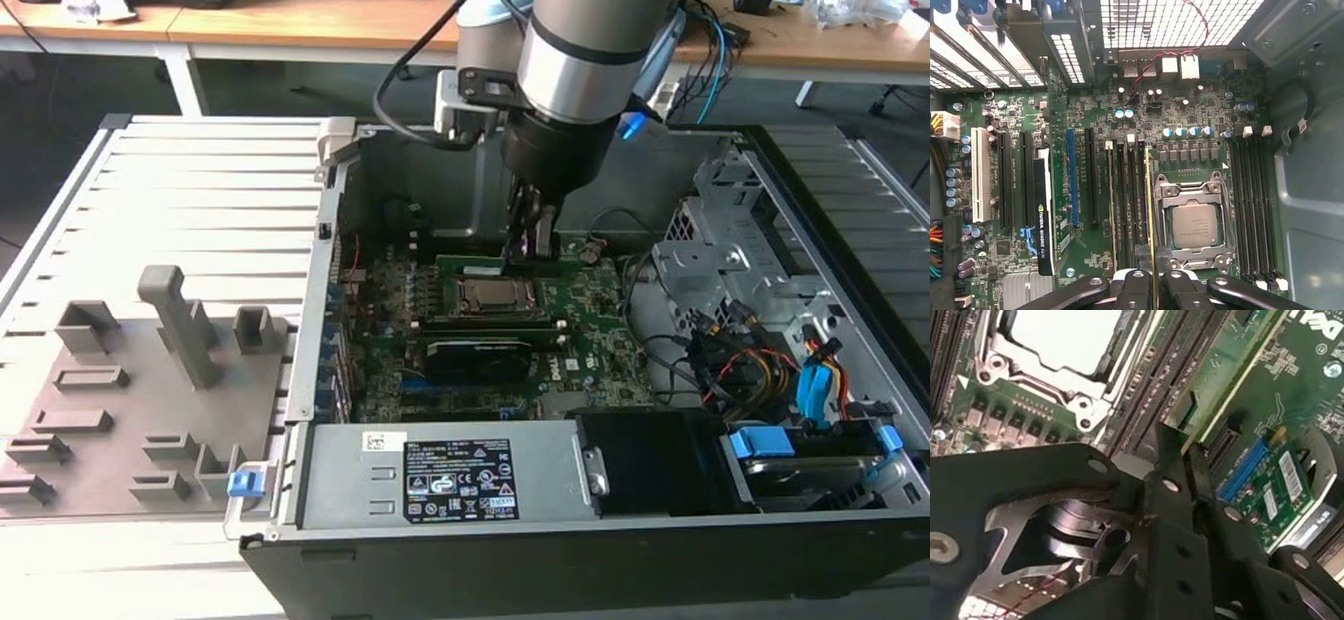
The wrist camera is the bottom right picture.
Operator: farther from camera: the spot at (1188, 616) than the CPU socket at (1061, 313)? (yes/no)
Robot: No
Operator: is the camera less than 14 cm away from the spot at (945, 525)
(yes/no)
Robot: Yes
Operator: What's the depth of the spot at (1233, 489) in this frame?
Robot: 25.4 cm
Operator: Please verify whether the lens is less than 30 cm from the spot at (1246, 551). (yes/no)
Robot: Yes
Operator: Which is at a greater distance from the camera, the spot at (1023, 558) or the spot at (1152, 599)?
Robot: The spot at (1023, 558)
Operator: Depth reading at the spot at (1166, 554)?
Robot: 9.2 cm
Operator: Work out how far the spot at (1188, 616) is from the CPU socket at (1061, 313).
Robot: 17.4 cm
